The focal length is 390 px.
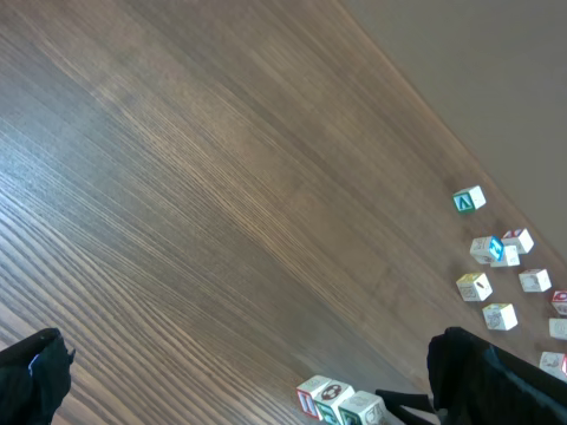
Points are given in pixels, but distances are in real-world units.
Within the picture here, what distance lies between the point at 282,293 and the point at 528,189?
0.488 metres

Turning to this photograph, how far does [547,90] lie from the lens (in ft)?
1.741

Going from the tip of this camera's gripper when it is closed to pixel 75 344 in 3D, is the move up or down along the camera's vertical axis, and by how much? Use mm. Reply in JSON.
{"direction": "down", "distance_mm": 78}

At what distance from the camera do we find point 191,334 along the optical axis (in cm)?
36.4

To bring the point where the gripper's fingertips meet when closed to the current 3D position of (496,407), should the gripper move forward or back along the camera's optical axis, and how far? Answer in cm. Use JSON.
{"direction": "back", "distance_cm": 1.8}

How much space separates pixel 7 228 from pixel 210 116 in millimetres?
228

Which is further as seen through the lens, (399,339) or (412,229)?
(412,229)

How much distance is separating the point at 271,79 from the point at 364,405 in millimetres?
374

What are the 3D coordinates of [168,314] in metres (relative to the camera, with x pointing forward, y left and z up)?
(0.356, 0.110, -0.097)

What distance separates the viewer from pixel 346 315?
46.4 cm

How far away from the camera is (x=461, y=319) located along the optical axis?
0.566m

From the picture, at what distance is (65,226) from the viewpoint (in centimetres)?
32.6

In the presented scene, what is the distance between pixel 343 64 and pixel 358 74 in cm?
2.9

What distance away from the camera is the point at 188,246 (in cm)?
38.0

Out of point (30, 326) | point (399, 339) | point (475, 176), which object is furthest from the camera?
point (475, 176)

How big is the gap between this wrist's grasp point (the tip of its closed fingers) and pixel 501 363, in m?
0.054

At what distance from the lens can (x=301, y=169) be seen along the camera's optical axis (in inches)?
18.70

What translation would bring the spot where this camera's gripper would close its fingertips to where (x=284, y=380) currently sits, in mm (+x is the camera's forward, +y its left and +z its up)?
(310, -9, -144)

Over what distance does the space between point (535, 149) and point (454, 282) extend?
0.783 ft

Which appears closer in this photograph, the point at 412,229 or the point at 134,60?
the point at 134,60

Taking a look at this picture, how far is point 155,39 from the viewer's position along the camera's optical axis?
16.09 inches

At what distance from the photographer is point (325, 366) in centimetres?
43.4

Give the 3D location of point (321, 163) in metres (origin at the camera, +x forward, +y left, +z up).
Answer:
(0.493, -0.047, 0.062)

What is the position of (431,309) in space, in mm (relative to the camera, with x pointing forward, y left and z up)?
(540, -202, -134)

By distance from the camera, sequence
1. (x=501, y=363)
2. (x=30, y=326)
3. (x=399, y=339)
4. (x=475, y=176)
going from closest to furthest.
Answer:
(x=501, y=363), (x=30, y=326), (x=399, y=339), (x=475, y=176)

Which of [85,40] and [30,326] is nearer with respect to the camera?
[30,326]

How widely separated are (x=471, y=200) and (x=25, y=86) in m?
0.587
